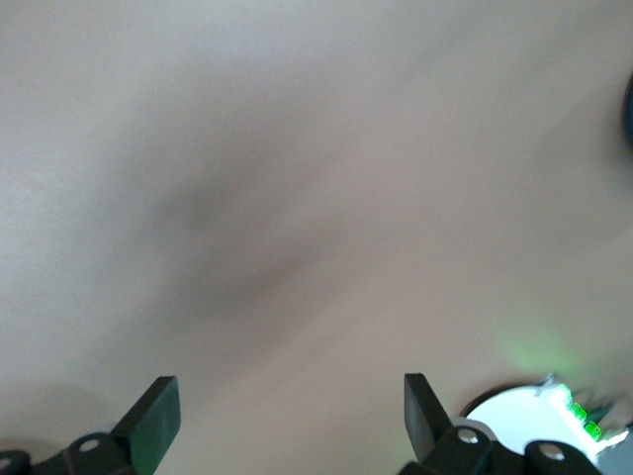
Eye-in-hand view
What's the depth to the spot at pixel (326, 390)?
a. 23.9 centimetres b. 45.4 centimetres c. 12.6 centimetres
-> b
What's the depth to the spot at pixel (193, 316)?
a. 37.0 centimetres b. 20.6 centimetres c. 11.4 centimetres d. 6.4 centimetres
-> a
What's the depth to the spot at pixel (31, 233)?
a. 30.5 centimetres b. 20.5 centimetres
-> a
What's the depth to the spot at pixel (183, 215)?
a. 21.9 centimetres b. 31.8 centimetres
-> b
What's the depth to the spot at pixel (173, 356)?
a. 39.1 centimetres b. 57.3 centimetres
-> a
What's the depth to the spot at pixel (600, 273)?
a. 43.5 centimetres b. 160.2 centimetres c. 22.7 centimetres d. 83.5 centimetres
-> a
